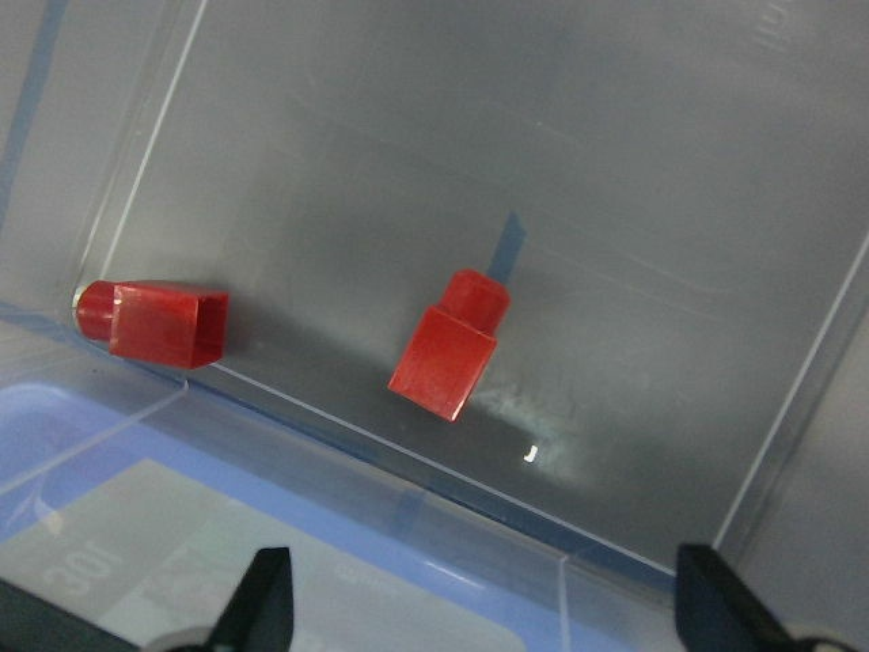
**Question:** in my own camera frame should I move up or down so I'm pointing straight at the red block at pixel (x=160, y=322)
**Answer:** Up

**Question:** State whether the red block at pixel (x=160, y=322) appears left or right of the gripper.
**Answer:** Left

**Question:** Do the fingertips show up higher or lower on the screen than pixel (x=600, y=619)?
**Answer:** Higher

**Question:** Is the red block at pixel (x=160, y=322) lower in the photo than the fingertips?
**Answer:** No

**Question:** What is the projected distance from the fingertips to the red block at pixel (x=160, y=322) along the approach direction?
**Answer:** ~10.5 centimeters

